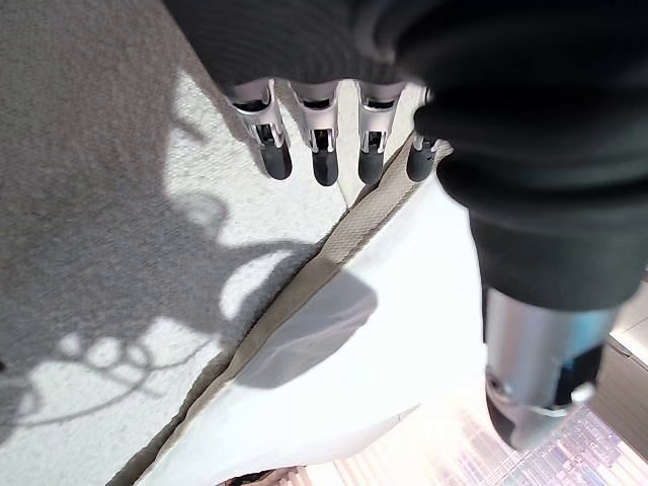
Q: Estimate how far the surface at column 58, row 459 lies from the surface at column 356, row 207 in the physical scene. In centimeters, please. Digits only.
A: 36.3
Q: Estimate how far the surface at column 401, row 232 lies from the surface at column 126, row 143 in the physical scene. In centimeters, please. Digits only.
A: 21.6
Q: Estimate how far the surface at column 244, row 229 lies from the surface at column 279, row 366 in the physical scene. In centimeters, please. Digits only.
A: 15.0
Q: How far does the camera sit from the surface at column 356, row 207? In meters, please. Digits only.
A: 0.286
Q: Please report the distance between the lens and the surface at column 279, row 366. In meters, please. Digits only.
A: 0.327
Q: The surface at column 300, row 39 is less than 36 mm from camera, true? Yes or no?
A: No.
